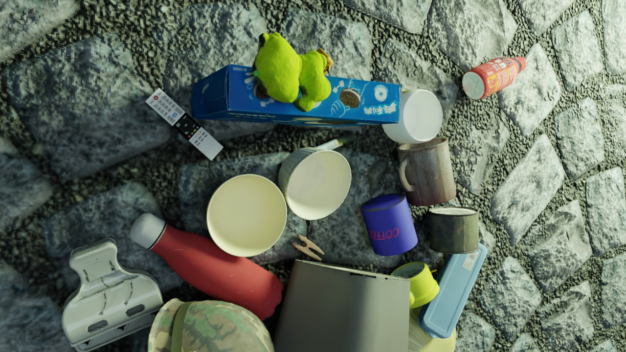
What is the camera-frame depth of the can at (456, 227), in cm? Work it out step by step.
Edges: (429, 230), (479, 230)
Real span across the line of sight ≈ 9.3 cm
Span in pixels = 479 - 429 = 50 px
Focal length ≈ 450 px
Distance = focal length * real span / span in pixels = 450 * 9.3 / 50 = 83.7 cm
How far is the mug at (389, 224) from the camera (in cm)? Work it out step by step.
Edges: (380, 195), (398, 254)
Real span across the line of sight ≈ 10.9 cm
Span in pixels = sqrt((398 - 380)^2 + (254 - 195)^2) = 62 px
Distance = focal length * real span / span in pixels = 450 * 10.9 / 62 = 79.1 cm
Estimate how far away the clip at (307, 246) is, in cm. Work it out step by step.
Edges: (292, 242), (321, 259)
Real span across the line of sight ≈ 5.7 cm
Span in pixels = sqrt((321 - 292)^2 + (259 - 242)^2) = 34 px
Distance = focal length * real span / span in pixels = 450 * 5.7 / 34 = 75.4 cm
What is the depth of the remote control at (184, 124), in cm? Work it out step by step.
Edges: (151, 94), (217, 153)
Real span across the line of sight ≈ 12.9 cm
Span in pixels = sqrt((217 - 151)^2 + (153 - 94)^2) = 89 px
Distance = focal length * real span / span in pixels = 450 * 12.9 / 89 = 65.2 cm
